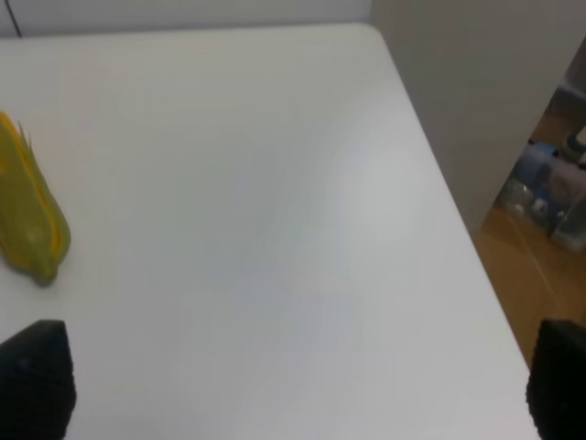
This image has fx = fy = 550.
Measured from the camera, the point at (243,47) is 633 millimetres away.
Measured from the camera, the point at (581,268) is 1534 millimetres away.
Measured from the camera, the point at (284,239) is 463 millimetres away.
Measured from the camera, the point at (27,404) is 99 millimetres away.
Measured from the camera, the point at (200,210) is 482 millimetres away.
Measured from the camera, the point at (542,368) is 117 millimetres away.
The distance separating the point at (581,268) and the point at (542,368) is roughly 1605 millimetres.
